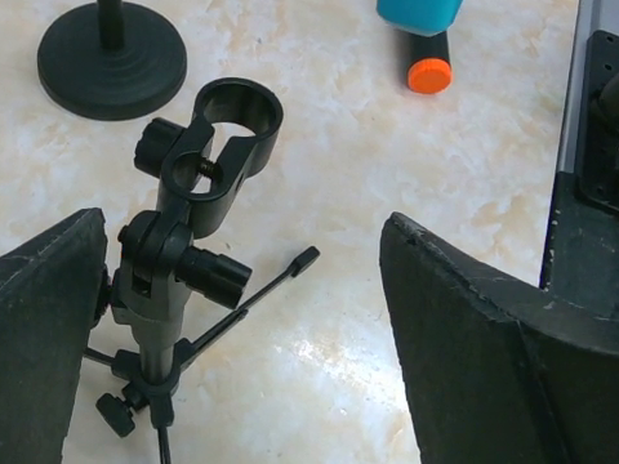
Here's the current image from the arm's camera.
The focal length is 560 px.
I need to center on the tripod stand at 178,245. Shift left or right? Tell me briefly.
Should be left.
